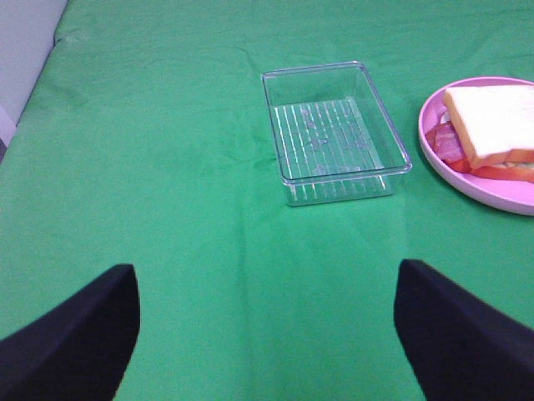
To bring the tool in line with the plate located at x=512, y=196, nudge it right.
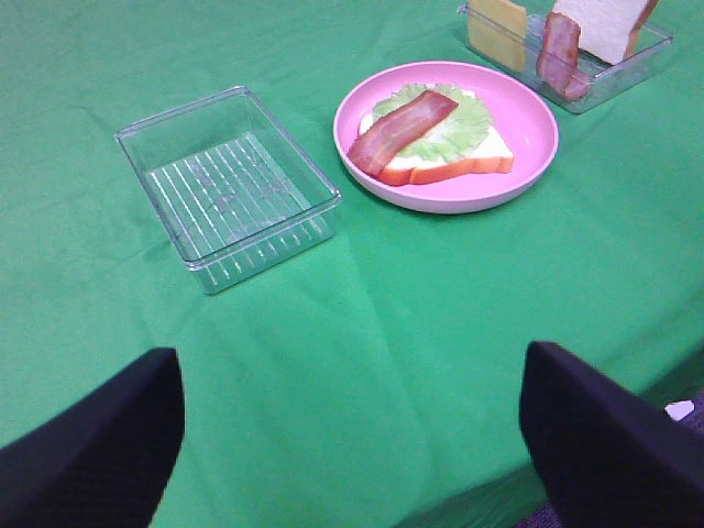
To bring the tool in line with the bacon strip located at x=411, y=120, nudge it right.
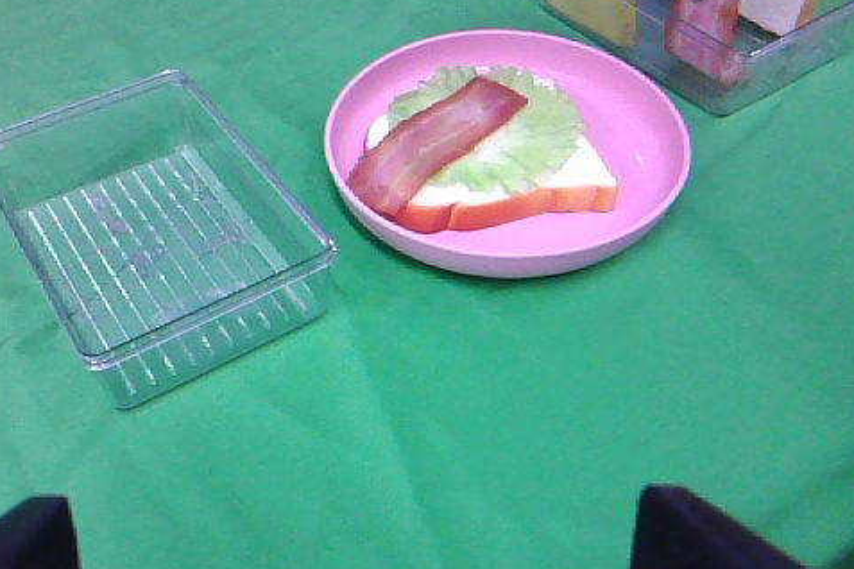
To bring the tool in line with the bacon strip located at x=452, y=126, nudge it right.
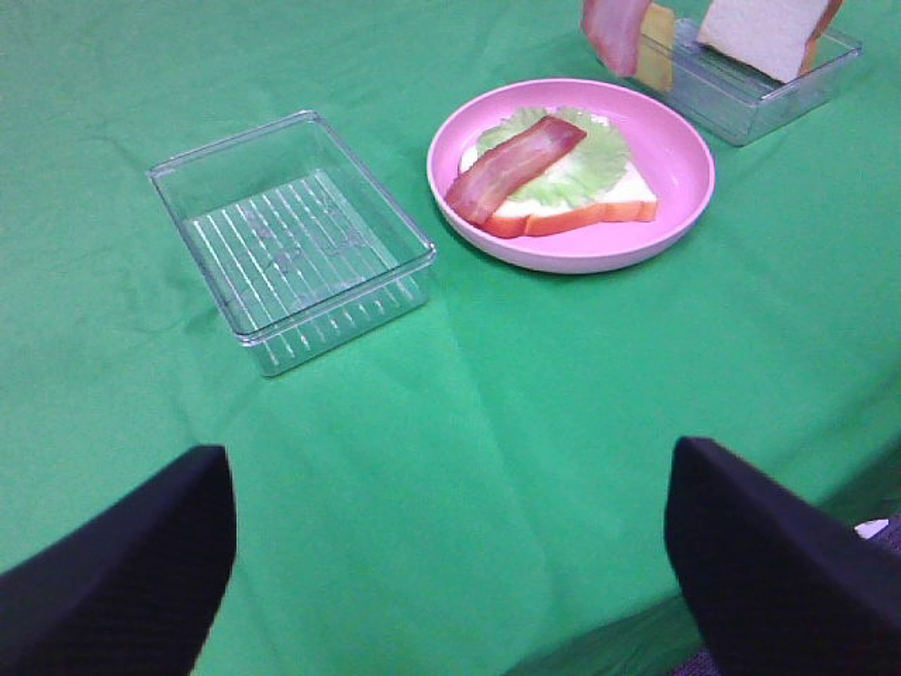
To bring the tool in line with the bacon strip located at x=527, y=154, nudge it right.
